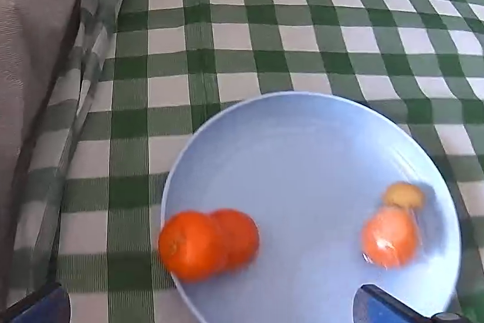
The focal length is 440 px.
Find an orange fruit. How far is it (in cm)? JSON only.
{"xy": [192, 250], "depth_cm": 22.2}
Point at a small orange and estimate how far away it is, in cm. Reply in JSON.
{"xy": [388, 236], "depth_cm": 25.2}
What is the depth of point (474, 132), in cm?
33.6
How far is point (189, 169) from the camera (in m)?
0.28
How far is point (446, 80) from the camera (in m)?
0.36
